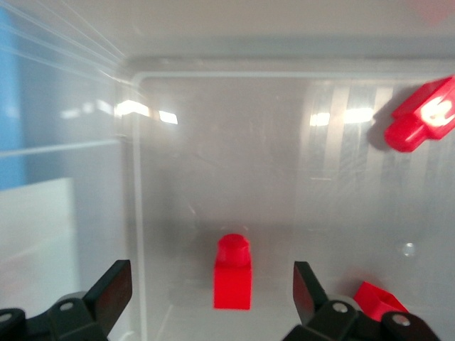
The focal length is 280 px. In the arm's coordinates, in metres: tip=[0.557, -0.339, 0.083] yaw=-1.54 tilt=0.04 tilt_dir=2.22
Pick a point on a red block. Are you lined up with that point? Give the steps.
Red block: at (232, 273)
Spot straight below the gripper: (222, 229)
Error right in the picture: about 0.010 m
Error up in the picture: about -0.024 m
Picture right, in the arm's axes = (cos(yaw), sin(yaw)) = (cos(-1.54), sin(-1.54)) = (0.031, -1.000)
Picture up, in the arm's axes = (-sin(yaw), cos(yaw)) = (1.000, 0.031)
Move = error right * picture right + error up * picture up = 0.010 * (0.031, -1.000) + (-0.024) * (1.000, 0.031) = (-0.024, -0.011) m
Goal = tip + move = (0.557, -0.339) + (-0.024, -0.011) = (0.533, -0.350) m
Length of the move = sqrt((-0.024)^2 + (-0.011)^2) = 0.026 m
Lined up (within 0.02 m)? 0.026 >= 0.02, so no
